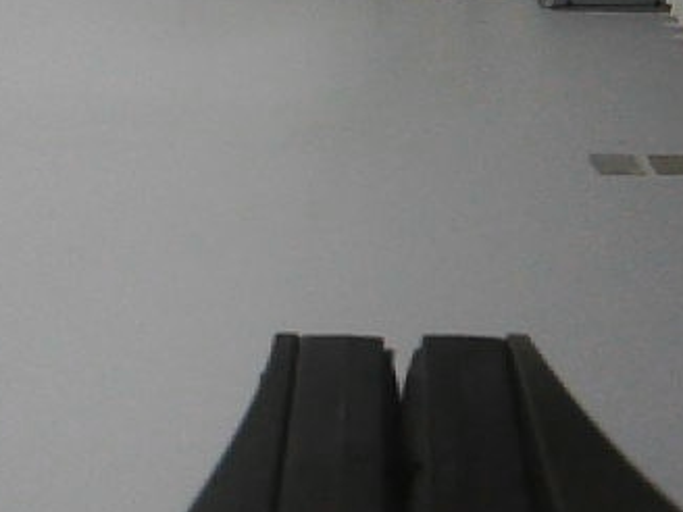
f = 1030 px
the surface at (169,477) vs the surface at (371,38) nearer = the surface at (169,477)
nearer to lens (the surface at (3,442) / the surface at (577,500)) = the surface at (577,500)
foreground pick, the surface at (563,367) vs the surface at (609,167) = the surface at (563,367)
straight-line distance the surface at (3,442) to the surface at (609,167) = 1.41 m
